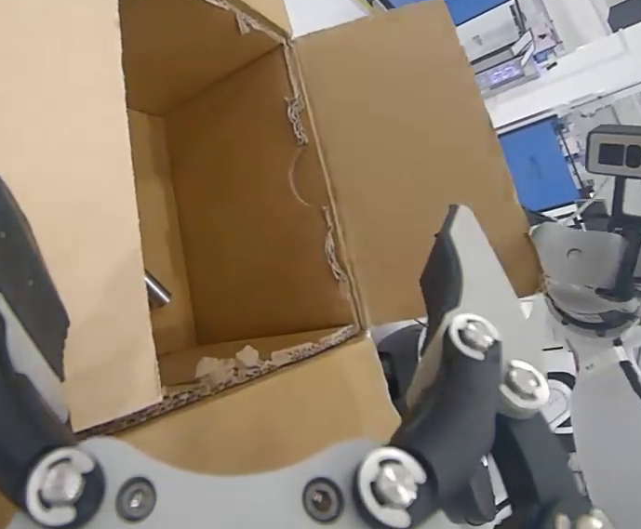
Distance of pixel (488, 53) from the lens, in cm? Roughly 550.4 centimetres from the viewpoint.
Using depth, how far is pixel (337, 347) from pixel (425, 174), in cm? That's roughly 14.3 centimetres.
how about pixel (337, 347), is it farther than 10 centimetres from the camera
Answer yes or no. Yes.
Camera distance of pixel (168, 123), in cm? Somewhere near 40.4 centimetres.
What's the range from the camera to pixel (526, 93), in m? 6.536 metres or so.
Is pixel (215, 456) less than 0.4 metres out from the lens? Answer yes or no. Yes.
